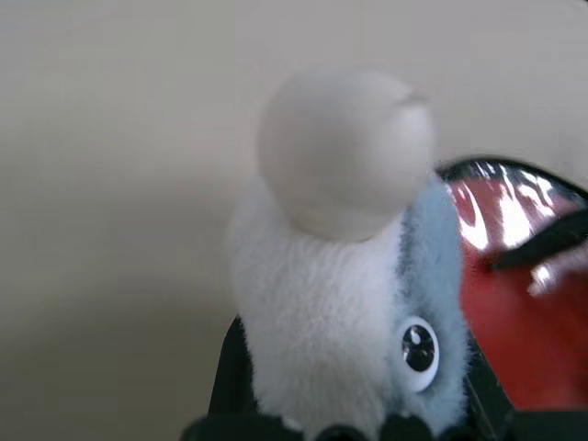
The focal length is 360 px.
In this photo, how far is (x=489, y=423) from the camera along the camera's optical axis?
0.065m

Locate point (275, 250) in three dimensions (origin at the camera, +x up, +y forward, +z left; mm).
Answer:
(-6, 79, 4)

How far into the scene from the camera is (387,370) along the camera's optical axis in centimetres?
6.7

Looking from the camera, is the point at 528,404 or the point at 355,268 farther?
the point at 528,404

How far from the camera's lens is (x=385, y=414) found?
0.065m

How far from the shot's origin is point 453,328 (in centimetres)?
7.8

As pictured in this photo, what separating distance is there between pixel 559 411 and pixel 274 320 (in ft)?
0.164

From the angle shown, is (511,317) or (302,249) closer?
(302,249)

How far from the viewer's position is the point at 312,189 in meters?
0.116

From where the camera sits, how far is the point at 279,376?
69 millimetres

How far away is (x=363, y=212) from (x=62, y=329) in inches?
4.43

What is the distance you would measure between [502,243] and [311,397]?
0.584 feet

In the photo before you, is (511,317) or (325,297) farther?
(511,317)

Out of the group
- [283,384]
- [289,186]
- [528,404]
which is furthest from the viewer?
[528,404]

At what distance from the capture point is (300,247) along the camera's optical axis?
0.078 meters

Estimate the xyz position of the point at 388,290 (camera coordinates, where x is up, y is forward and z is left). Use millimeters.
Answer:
(-14, 75, -20)

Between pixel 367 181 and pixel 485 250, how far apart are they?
0.379 ft

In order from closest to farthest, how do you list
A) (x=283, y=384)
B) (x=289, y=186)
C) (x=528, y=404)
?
1. (x=283, y=384)
2. (x=289, y=186)
3. (x=528, y=404)

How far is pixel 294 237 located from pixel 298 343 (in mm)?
22

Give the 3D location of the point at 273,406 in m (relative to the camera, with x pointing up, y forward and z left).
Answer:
(-0.035, 0.067, 0.004)

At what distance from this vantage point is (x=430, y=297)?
0.260 ft

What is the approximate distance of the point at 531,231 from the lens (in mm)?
211
